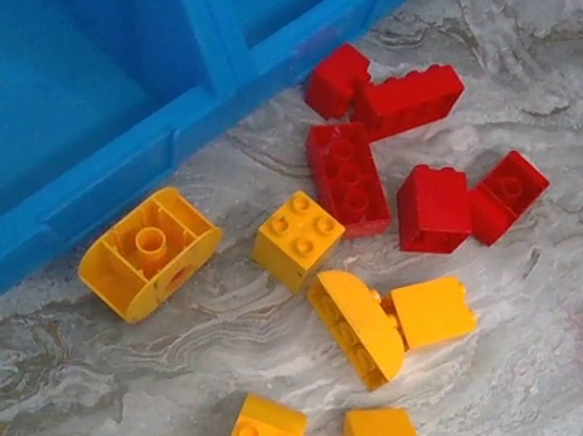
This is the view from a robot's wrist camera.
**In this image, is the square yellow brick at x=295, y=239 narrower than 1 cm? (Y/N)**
N.

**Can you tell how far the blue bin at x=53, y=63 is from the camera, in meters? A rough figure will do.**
Around 0.33 m.

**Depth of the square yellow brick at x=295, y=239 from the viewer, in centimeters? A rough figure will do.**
Depth: 29 cm.

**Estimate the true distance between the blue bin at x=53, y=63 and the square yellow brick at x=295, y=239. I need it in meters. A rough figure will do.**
They're about 0.18 m apart.

